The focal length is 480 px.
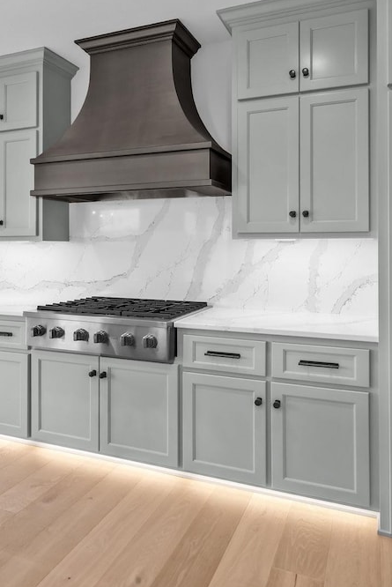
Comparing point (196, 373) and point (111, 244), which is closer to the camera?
point (196, 373)

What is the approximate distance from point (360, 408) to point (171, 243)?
1.63 meters

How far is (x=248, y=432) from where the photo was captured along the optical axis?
258 centimetres

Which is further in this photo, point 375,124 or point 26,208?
point 26,208

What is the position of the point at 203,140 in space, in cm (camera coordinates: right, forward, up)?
(4, 261, 86)

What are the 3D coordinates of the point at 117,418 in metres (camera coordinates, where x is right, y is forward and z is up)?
(-0.46, 2.86, -0.72)

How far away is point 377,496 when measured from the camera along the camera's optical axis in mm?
2384

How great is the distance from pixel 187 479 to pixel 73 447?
0.73 m

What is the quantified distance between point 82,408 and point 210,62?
94.2 inches

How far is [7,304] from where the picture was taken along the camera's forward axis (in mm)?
3401

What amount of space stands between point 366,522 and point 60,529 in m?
1.43

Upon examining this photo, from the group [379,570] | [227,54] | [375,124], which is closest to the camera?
[379,570]

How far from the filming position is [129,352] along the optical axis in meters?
2.74

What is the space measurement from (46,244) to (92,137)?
113cm

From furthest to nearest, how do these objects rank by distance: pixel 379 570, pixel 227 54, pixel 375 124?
pixel 227 54, pixel 375 124, pixel 379 570

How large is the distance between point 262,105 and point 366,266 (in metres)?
1.15

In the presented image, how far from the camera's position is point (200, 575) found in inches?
79.6

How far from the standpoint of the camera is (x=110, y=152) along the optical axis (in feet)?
9.22

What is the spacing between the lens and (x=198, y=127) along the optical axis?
280 cm

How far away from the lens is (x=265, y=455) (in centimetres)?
256

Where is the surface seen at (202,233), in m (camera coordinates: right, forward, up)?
(0.04, 3.24, 0.42)

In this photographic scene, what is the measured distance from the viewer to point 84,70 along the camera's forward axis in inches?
136
